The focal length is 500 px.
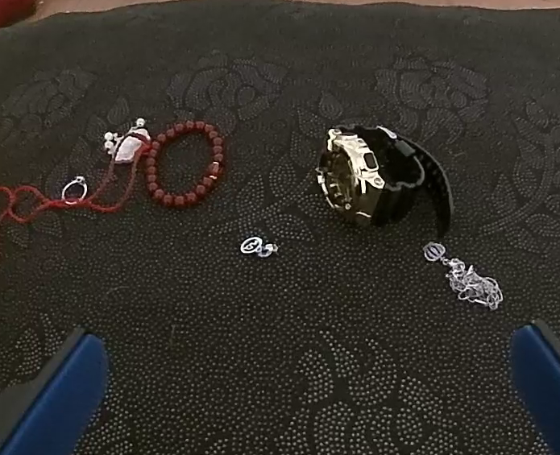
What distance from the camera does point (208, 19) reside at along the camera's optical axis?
1.412 ft

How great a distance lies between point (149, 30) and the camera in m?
0.43

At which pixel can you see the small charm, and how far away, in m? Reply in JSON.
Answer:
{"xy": [256, 246], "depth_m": 0.284}

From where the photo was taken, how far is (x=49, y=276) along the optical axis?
282mm

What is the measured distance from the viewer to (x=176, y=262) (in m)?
0.28

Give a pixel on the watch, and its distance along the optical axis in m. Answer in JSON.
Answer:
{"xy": [369, 177], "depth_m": 0.262}

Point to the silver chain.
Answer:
(465, 282)

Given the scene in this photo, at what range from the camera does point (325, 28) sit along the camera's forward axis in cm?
41.2

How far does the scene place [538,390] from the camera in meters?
0.09

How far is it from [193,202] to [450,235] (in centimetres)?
15.8

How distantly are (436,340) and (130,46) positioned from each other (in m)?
0.35

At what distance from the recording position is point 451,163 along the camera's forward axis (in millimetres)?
315

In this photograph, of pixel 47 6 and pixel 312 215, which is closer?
pixel 312 215

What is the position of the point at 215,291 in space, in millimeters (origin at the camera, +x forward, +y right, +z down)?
(272, -36, 36)

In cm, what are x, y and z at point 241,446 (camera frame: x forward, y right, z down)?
(22.2, -2.0, 10.6)

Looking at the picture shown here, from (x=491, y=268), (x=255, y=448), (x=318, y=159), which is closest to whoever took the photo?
(x=255, y=448)

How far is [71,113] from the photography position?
368mm

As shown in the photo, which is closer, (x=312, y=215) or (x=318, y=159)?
(x=312, y=215)

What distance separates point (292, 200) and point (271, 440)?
0.15m

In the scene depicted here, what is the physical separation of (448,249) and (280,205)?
105mm
